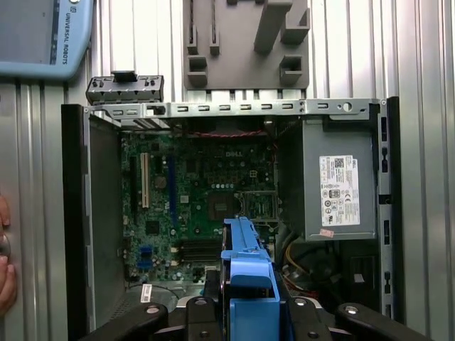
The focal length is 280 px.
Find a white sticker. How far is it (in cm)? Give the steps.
Pixel: (338, 170)
Edges: (338, 155), (341, 225)
Size in the image = √((341 - 338)² + (225 - 155)²) = 70 px
Physical size ≈ 7.7 cm
Depth = focal length · physical size / size in the image = 280 · 7.7 / 70 = 30.8 cm
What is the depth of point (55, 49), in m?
0.435
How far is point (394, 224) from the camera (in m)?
0.301
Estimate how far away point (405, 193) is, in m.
0.473
